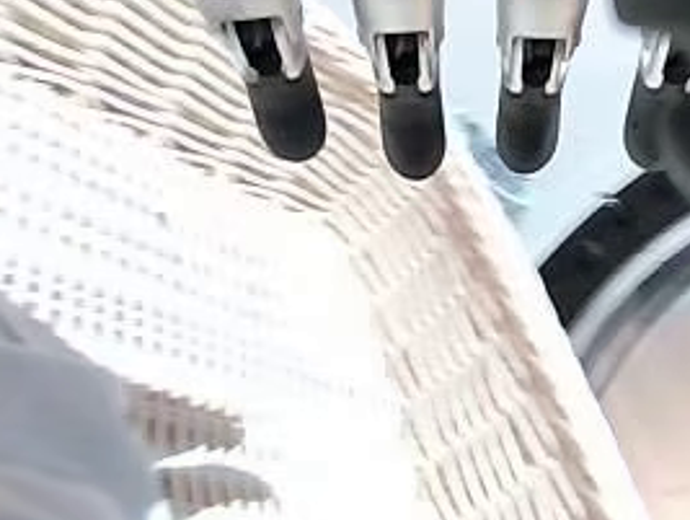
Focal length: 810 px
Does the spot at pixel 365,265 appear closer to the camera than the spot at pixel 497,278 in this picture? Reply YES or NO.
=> NO
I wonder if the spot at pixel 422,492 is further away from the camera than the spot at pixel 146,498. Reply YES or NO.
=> YES
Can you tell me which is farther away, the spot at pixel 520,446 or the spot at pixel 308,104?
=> the spot at pixel 520,446
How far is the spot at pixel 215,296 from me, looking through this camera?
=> 30 cm
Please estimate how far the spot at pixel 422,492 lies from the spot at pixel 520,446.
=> 5 cm
